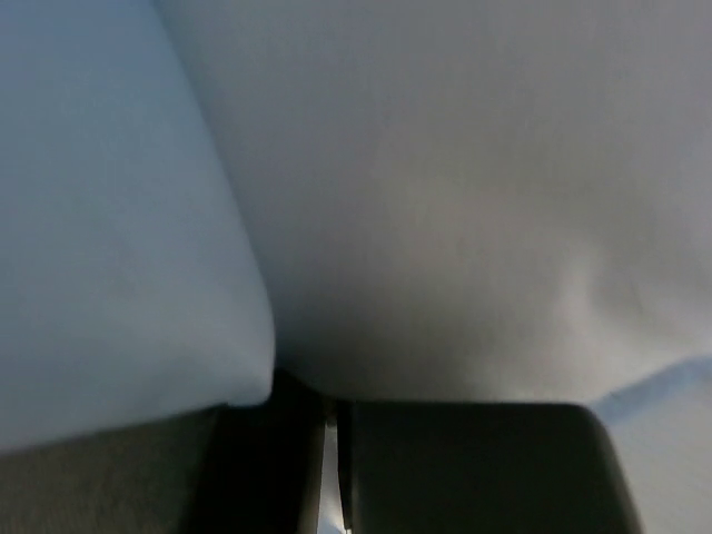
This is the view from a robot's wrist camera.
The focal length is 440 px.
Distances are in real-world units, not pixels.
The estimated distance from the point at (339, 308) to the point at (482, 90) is 4.7 centimetres.
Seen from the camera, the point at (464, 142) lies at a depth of 8.0 centimetres.
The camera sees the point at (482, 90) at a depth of 7.6 centimetres.
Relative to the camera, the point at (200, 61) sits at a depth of 6.8 centimetres.
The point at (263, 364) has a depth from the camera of 7.9 centimetres.
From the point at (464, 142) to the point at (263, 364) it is 5.4 centimetres.
